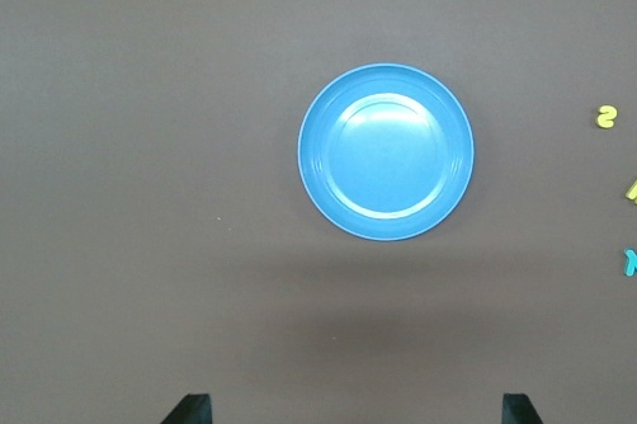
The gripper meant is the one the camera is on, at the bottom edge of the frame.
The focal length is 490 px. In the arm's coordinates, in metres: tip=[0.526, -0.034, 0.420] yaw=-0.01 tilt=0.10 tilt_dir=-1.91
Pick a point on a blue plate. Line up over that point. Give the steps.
Blue plate: at (387, 137)
Going straight down, the gripper lands at: (391, 208)
Gap right in the picture: about -0.004 m
Gap up in the picture: about 0.081 m
Picture right, in the arm's axes = (cos(yaw), sin(yaw)) = (cos(-0.01), sin(-0.01)) = (1.000, -0.010)
Picture up, in the arm's axes = (-sin(yaw), cos(yaw)) = (0.010, 1.000)
Move = gap right * picture right + gap up * picture up = -0.004 * (1.000, -0.010) + 0.081 * (0.010, 1.000) = (-0.003, 0.081) m
Goal = tip + move = (0.526, -0.034) + (-0.003, 0.081) = (0.523, 0.047) m
Distance to move = sqrt((-0.003)^2 + 0.081^2) = 0.081 m
Lined up to begin with (within 0.02 m)? 0.081 >= 0.02, so no
